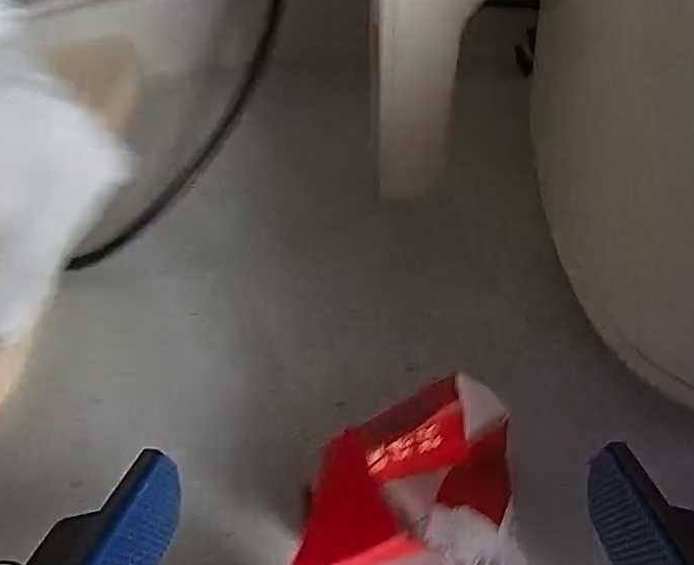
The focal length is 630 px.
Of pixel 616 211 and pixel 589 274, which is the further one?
pixel 589 274

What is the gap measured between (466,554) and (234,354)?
10.1cm

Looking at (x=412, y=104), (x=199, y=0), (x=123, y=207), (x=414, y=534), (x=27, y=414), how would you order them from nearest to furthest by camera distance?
(x=414, y=534) → (x=412, y=104) → (x=27, y=414) → (x=123, y=207) → (x=199, y=0)

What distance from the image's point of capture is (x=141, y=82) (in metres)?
0.33

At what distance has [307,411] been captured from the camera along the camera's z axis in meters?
0.20

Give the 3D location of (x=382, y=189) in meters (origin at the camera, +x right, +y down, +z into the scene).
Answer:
(0.012, -0.031, 0.212)

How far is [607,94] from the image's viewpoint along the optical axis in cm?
14.2

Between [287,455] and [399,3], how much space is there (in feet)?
0.44

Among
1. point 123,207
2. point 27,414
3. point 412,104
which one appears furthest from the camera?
point 123,207

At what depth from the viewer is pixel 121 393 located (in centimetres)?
20.6

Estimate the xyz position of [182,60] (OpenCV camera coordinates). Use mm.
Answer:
(-91, -121, 323)

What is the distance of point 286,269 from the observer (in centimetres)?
23.1

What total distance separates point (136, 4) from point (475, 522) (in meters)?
0.30

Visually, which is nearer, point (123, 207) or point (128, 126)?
point (123, 207)

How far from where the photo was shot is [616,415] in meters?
0.18

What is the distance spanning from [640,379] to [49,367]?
209 millimetres

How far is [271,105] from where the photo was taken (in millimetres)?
296

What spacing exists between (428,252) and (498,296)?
1.23 inches

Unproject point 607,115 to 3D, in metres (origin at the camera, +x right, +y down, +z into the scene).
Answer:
(0.066, -0.042, 0.145)

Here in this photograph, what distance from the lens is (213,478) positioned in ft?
0.60

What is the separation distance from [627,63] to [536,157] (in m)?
0.10

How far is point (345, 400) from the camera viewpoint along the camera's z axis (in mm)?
196

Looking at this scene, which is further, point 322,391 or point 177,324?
point 177,324
